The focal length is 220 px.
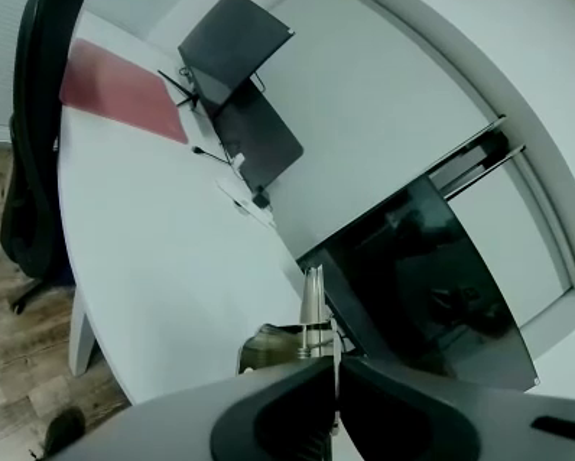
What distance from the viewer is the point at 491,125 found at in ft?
1.972

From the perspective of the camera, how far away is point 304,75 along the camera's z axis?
0.929 metres

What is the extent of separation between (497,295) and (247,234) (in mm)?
652

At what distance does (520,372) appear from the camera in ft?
0.875

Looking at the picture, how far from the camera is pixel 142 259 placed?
1.147 ft

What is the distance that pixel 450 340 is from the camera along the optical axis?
1.201 ft

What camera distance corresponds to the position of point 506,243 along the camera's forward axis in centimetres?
61.5

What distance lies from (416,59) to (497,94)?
14.66 inches

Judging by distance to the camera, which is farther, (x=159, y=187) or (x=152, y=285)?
(x=159, y=187)

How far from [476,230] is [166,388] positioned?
1.045m

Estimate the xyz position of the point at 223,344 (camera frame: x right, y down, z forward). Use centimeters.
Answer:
(-12.0, 19.6, 35.8)

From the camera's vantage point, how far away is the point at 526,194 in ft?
1.866

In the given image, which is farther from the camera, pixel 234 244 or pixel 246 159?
pixel 246 159

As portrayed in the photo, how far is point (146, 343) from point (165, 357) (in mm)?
33

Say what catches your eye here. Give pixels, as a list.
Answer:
- clip [312, 318]

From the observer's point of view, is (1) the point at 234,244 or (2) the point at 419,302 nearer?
(2) the point at 419,302

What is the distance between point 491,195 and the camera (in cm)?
64.4

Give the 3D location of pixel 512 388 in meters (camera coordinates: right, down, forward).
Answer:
(0.534, 0.389, 0.274)
